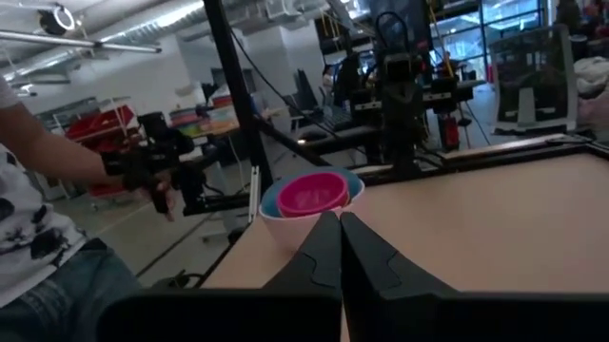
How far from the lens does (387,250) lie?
7.4 centimetres

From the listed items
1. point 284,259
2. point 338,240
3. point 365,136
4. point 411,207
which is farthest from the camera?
point 365,136

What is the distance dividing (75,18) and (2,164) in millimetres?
5037

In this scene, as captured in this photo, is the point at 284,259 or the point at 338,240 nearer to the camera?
the point at 338,240

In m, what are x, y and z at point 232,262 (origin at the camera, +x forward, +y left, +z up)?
(0.554, 0.132, -0.162)

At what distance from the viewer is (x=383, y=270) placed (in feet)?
0.21

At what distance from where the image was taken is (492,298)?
0.113ft

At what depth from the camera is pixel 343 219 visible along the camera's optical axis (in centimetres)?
9.7

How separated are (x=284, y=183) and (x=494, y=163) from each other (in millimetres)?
487

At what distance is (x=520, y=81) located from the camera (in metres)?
2.09

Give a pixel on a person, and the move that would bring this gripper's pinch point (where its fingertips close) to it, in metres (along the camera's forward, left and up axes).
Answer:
(48, 238), offset (0.381, 0.425, -0.088)

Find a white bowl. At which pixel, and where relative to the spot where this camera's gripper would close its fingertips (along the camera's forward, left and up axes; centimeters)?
[286, 228], offset (35.7, 4.0, -6.6)

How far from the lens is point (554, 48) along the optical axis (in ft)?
6.23

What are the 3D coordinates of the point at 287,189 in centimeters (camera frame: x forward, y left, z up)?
(54.2, 3.2, -3.0)

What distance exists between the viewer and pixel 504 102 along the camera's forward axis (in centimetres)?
219.4

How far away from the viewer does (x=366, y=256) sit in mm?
72

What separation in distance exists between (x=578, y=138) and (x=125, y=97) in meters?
5.04

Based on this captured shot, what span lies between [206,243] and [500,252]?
254.7 centimetres

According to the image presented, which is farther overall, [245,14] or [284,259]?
[245,14]
